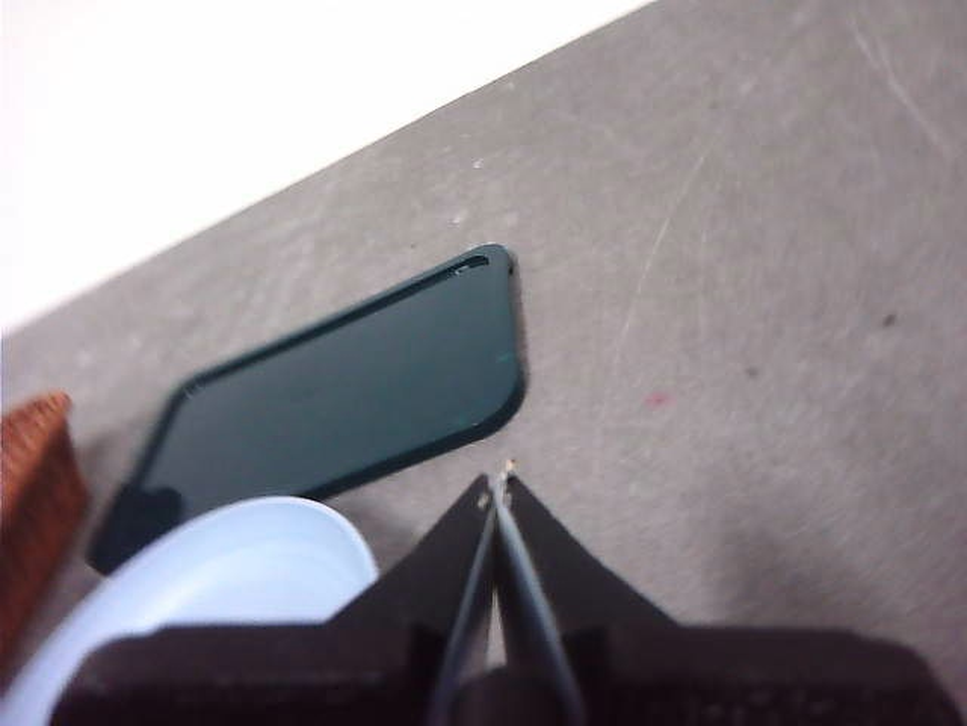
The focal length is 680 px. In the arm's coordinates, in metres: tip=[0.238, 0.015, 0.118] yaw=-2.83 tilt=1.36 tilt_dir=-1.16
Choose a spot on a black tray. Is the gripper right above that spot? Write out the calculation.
Black tray: pixel (339, 386)
Going straight down, the gripper lands: below the picture
Error right in the picture ≈ -0.140 m
Error up in the picture ≈ 0.226 m
Picture right, in the arm's axes = (cos(yaw), sin(yaw)) = (cos(-2.83), sin(-2.83)) = (-0.952, -0.307)
Picture up, in the arm's axes = (-sin(yaw), cos(yaw)) = (0.307, -0.952)
Move = error right × picture right + error up × picture up = -0.140 × (-0.952, -0.307) + 0.226 × (0.307, -0.952) = (0.203, -0.172) m
Target = tip + move = (0.238, 0.015) + (0.203, -0.172) = (0.441, -0.157) m
Distance to move = √(0.203² + (-0.172)²) = 0.266 m
Lined up (within 0.02 m)? 0.266 ≥ 0.02, so no
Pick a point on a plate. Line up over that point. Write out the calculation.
Plate: pixel (227, 583)
Going straight down, the gripper lands: below the picture
Error right in the picture ≈ -0.178 m
Error up in the picture ≈ 0.112 m
Picture right, in the arm's axes = (cos(yaw), sin(yaw)) = (cos(-2.83), sin(-2.83)) = (-0.952, -0.307)
Picture up, in the arm's axes = (-sin(yaw), cos(yaw)) = (0.307, -0.952)
Move = error right × picture right + error up × picture up = -0.178 × (-0.952, -0.307) + 0.112 × (0.307, -0.952) = (0.204, -0.052) m
Target = tip + move = (0.238, 0.015) + (0.204, -0.052) = (0.442, -0.037) m
Distance to move = √(0.204² + (-0.052)²) = 0.211 m
Lined up already (within 0.02 m)? 0.211 ≥ 0.02, so no
